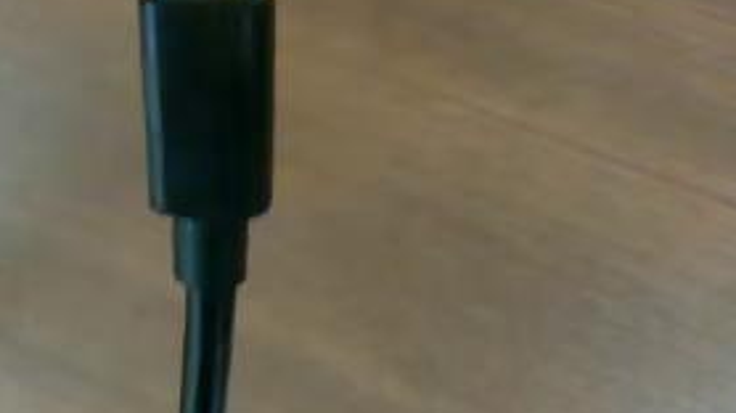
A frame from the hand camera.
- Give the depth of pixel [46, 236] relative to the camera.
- 33 cm
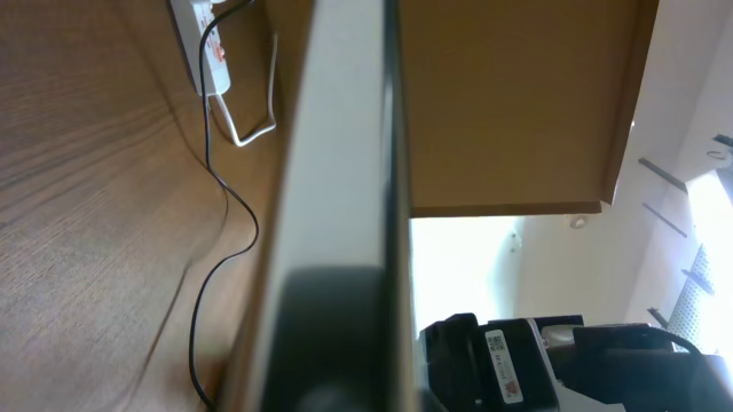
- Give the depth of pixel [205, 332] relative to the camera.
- 44 cm
